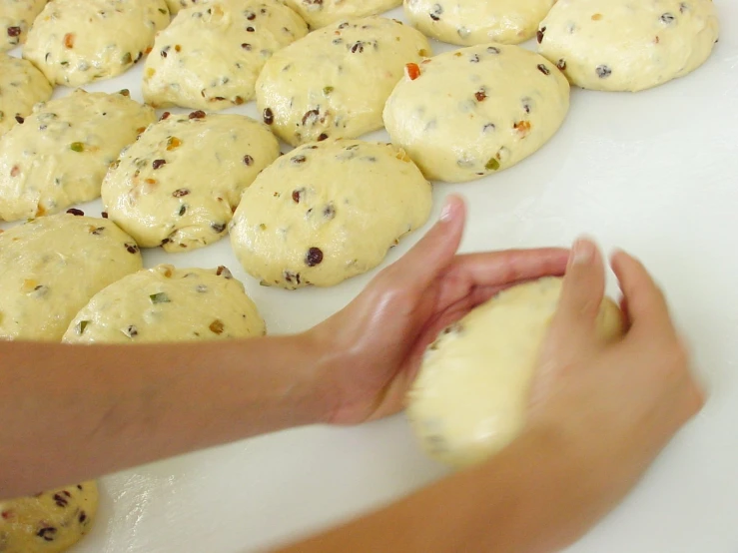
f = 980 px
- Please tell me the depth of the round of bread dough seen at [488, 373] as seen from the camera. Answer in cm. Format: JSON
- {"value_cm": 55.9}
